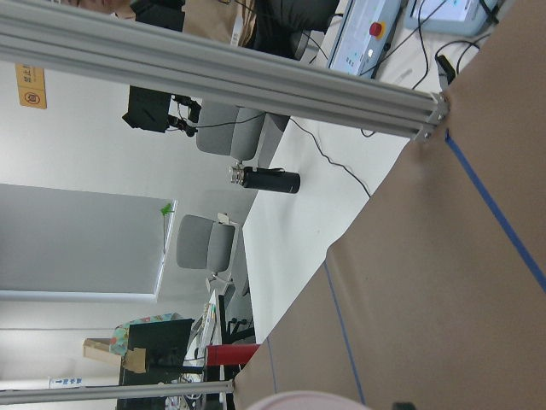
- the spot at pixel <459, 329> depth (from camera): 19.8 in.
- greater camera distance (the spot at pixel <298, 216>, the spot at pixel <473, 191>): The spot at pixel <298, 216>.
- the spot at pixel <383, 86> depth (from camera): 19.3 in.
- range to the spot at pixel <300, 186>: 50.6 in.
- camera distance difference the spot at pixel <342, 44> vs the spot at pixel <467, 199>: 17.6 in.
